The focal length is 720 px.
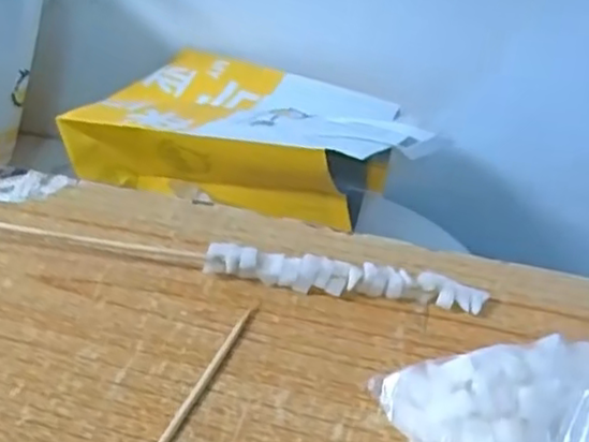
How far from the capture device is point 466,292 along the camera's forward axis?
397 millimetres

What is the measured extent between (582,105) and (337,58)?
1.189 ft

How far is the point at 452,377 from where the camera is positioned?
1.054 ft

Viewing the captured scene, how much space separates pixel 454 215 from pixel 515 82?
23.5 centimetres

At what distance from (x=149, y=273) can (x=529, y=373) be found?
20.6 centimetres

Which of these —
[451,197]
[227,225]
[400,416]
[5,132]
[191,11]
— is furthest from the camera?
[451,197]

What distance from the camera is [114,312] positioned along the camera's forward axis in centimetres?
37.8

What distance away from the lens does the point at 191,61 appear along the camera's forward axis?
994mm

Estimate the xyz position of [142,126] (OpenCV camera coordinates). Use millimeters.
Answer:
(-167, -104, 782)

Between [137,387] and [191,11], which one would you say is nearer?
[137,387]

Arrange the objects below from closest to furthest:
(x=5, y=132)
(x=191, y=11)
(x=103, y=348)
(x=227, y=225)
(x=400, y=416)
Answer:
(x=400, y=416), (x=103, y=348), (x=227, y=225), (x=5, y=132), (x=191, y=11)

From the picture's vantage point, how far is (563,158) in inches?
43.49

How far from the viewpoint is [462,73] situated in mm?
1090

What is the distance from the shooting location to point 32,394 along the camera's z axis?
1.099ft

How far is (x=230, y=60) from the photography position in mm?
987

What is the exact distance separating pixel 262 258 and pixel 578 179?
85.3cm

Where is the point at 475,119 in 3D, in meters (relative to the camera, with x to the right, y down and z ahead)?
(0.279, -0.156, 1.119)

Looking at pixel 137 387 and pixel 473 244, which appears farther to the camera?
pixel 473 244

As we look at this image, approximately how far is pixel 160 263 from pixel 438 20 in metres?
0.775

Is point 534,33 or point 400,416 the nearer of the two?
point 400,416

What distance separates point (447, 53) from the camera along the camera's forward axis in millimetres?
1080

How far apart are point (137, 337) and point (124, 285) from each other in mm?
39

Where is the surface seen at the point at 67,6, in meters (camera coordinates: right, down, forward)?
(-0.326, -0.307, 1.017)
